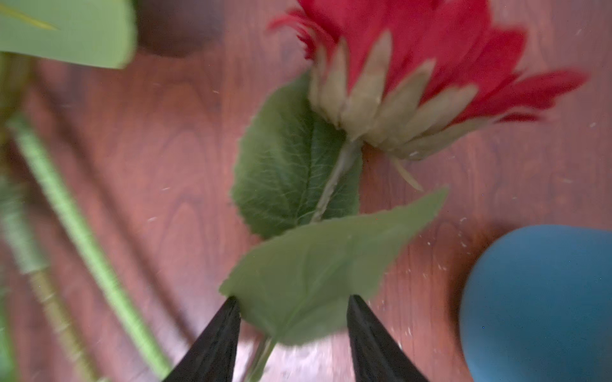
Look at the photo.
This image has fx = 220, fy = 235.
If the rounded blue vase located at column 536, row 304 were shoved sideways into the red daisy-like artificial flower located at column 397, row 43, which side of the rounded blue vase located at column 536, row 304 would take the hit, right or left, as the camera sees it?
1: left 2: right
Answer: 1
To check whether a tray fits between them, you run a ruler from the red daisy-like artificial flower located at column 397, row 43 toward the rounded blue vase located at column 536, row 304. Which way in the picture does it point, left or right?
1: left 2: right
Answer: 2
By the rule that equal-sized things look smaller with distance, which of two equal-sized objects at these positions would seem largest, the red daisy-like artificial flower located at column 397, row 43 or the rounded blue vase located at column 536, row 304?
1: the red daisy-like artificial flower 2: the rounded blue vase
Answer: 1
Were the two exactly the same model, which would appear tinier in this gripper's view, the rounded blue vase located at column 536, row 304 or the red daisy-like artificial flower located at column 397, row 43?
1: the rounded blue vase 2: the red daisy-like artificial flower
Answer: 1
